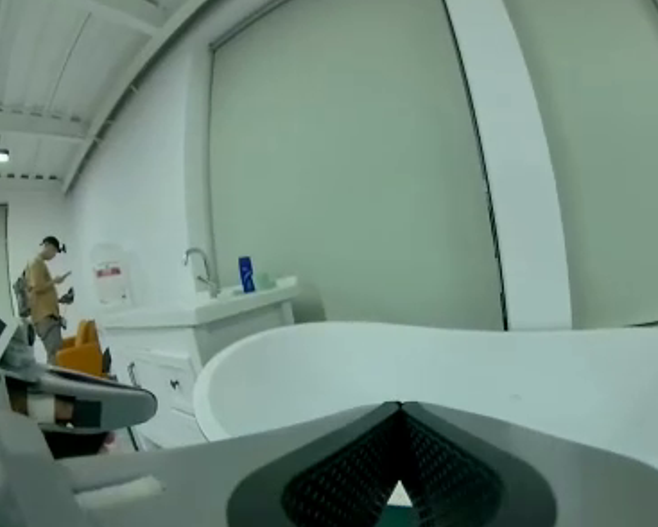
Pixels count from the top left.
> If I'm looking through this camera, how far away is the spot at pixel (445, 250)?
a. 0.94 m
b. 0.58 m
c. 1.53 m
a.
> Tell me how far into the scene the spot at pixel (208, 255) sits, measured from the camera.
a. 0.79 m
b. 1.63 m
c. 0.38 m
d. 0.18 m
b.
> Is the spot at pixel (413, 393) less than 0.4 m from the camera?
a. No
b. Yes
a.
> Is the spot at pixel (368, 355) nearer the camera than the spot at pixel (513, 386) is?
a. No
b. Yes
a.
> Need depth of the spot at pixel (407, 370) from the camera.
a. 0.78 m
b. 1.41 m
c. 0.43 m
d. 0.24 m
a.
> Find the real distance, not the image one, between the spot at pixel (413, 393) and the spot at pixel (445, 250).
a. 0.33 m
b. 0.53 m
b.
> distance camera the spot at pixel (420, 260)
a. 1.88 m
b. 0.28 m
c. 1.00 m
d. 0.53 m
c.
